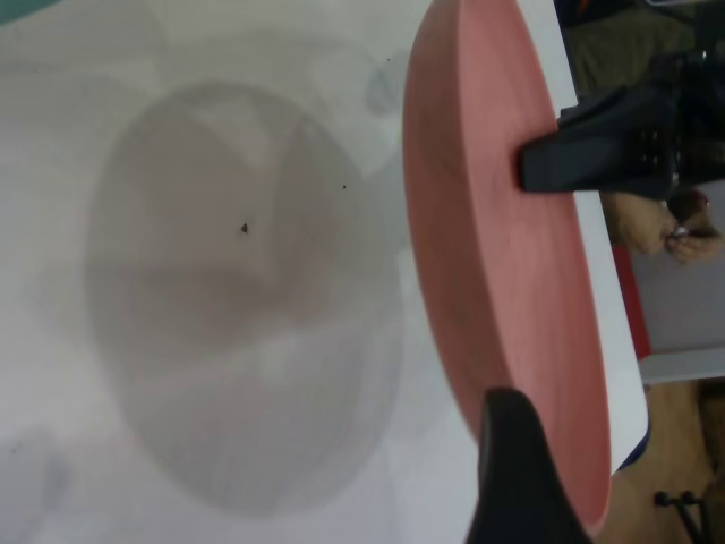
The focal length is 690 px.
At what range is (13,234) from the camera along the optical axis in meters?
0.243

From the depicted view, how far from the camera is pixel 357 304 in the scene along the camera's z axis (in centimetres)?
38.0

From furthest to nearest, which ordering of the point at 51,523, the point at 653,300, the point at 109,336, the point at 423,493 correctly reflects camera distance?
the point at 653,300
the point at 423,493
the point at 109,336
the point at 51,523

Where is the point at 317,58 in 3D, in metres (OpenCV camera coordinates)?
(-0.030, -0.125, 0.392)

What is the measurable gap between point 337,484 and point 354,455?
0.063 feet

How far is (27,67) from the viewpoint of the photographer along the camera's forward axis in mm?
258

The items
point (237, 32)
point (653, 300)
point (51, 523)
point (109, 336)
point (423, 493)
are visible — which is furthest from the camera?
point (653, 300)

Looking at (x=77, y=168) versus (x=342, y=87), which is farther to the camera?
(x=342, y=87)

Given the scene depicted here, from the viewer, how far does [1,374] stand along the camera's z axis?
0.758 ft

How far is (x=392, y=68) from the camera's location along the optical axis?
450mm

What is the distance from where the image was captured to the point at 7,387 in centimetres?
23.2

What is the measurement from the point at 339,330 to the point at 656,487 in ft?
9.774

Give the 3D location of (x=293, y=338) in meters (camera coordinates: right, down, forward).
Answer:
(-0.037, 0.028, 0.337)

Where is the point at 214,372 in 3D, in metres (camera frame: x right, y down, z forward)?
(-0.067, 0.039, 0.298)

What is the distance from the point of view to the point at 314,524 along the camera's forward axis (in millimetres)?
324

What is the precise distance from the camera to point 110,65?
11.28 inches

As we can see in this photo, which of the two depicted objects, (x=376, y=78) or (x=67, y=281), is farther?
(x=376, y=78)

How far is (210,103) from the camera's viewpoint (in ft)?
1.064

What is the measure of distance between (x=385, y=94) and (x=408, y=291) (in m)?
0.126

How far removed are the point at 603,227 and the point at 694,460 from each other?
10.317 ft

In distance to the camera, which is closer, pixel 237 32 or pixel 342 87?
pixel 237 32

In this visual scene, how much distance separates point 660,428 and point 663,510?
35.0 cm

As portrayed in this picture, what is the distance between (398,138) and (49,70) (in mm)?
225
